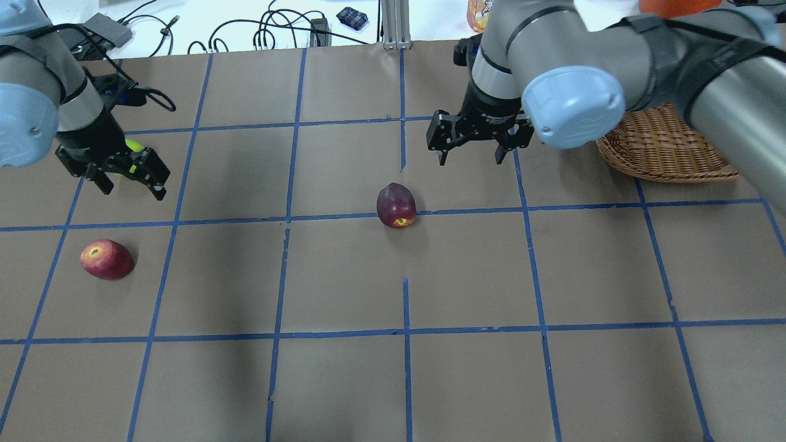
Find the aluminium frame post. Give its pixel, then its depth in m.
(395, 13), 0.973 m
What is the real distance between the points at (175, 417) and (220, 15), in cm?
109.8
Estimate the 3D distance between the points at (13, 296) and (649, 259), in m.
1.254
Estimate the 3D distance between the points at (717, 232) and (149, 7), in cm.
160.3
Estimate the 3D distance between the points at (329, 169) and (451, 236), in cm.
30.6
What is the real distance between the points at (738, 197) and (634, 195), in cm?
20.3
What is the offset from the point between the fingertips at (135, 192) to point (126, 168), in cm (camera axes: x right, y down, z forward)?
2.8, -3.1, -6.9
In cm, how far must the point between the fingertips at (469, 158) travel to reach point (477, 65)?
19.8
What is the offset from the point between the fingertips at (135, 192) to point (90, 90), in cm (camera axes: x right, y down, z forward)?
4.2, -11.9, -16.3
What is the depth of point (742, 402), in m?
0.714
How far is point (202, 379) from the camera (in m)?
0.770
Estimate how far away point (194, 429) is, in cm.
74.0
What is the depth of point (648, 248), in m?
0.828
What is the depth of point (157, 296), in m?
0.839
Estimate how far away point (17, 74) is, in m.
0.419
